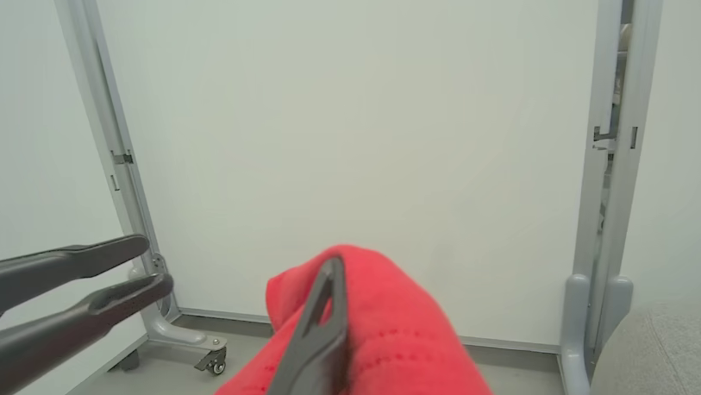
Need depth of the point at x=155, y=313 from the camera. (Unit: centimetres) 96.5 cm
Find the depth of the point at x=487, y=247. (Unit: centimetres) 81.0 cm
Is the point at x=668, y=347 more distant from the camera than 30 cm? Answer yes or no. Yes
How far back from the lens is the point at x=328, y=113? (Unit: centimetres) 83.1 cm
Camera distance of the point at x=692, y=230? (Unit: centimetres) 69.4 cm
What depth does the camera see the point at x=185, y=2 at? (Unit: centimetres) 85.2 cm
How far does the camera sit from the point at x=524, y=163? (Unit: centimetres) 75.3 cm
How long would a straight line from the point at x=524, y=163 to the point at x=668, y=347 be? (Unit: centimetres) 39.6 cm
